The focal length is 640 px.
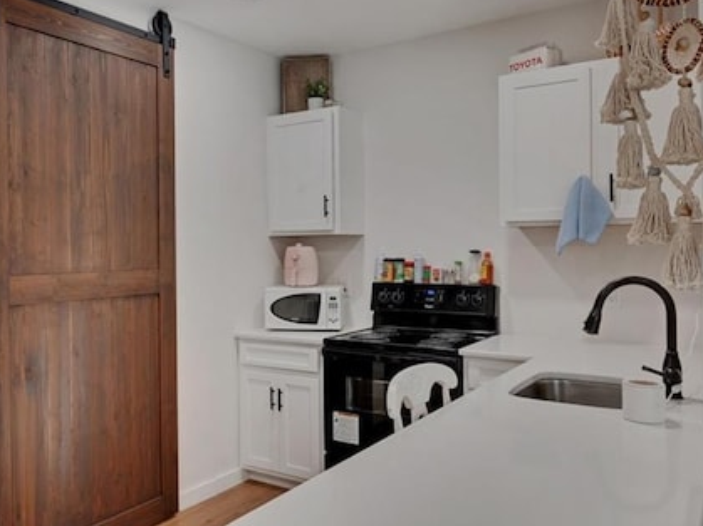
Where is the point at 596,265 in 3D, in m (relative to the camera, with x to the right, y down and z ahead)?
(1.17, 0.01, 3.24)

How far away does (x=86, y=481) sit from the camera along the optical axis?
2696 mm

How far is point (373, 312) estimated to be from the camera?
3.73 metres

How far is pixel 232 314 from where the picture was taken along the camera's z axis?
11.6 ft

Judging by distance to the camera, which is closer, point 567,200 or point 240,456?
point 567,200

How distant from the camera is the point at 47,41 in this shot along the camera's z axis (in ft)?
8.16

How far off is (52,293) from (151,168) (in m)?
0.80

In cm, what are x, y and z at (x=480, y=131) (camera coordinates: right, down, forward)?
(68, -71, 350)

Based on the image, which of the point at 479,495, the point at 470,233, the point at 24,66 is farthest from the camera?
the point at 470,233

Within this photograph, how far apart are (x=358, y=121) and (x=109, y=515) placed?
2.48m

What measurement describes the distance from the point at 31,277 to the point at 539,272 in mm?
2420

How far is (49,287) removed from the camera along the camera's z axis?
2503 millimetres

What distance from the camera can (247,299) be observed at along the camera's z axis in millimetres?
3665

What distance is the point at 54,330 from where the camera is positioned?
2.54m

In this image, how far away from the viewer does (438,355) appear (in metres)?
2.92

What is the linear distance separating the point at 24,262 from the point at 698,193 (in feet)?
8.37

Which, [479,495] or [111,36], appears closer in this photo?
[479,495]

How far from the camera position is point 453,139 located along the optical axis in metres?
3.58

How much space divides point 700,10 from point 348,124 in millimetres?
2288

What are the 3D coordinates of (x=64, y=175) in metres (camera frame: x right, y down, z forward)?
(-1.21, -0.37, 2.55)

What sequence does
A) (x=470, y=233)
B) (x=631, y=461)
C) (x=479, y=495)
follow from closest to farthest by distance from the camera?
(x=479, y=495) < (x=631, y=461) < (x=470, y=233)

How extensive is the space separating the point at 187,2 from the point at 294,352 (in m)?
1.85

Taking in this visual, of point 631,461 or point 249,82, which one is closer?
point 631,461
